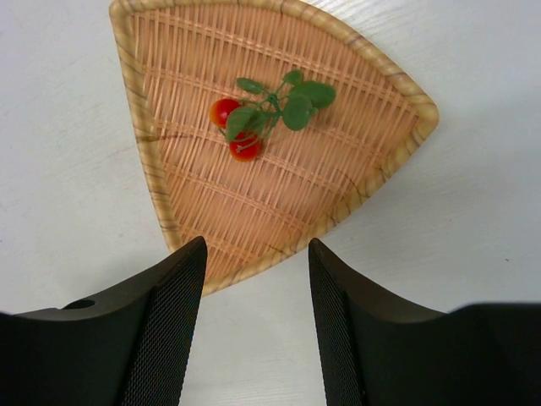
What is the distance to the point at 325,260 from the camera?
113mm

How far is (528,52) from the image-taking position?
0.676ft

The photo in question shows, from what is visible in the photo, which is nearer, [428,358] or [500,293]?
[428,358]

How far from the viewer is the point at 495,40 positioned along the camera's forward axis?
0.683 feet

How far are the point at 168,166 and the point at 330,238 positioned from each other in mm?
151

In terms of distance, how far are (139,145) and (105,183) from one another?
97 mm

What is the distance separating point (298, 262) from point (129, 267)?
0.20 m

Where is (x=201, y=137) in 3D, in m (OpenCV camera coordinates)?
(-0.057, -0.058, 0.274)

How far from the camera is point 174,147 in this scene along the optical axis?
27.5 centimetres

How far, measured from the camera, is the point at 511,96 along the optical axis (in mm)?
217

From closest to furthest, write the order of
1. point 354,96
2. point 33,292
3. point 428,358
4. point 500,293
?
point 428,358, point 354,96, point 500,293, point 33,292

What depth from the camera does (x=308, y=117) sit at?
204 millimetres

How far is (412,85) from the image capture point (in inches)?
7.81

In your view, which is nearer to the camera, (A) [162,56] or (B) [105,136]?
(A) [162,56]

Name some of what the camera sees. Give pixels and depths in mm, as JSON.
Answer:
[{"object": "fruit bowl", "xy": [138, 110], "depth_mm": 257}]

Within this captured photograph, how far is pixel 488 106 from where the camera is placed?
0.22 meters

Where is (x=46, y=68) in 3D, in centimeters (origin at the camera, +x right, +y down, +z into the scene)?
(-20.8, -12.9, 30.3)

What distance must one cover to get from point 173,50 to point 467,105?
0.699 feet
